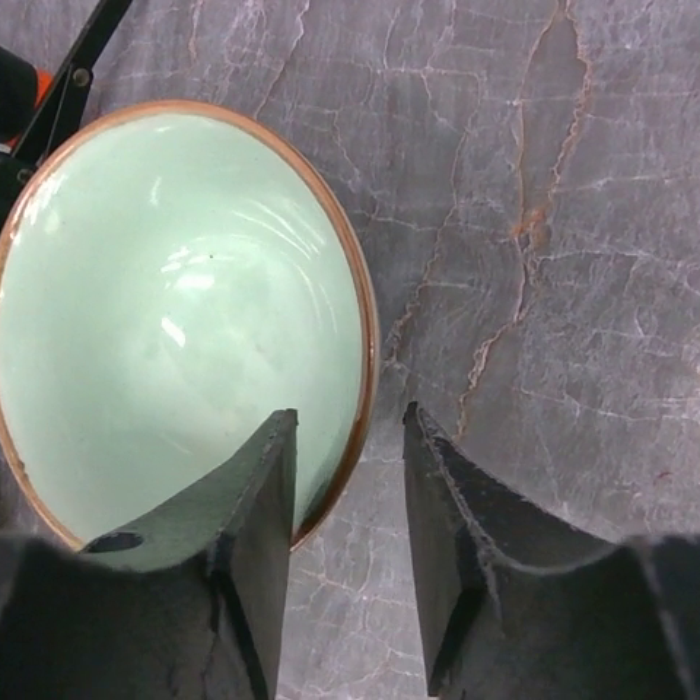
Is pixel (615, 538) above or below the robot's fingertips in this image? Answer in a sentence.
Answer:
In the image, pixel (615, 538) is below the robot's fingertips.
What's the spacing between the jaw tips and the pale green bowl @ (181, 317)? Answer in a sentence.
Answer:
The gap between the jaw tips and the pale green bowl is about 69 millimetres.
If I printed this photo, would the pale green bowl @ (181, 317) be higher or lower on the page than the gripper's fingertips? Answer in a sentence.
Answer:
The pale green bowl @ (181, 317) is higher in the photo.
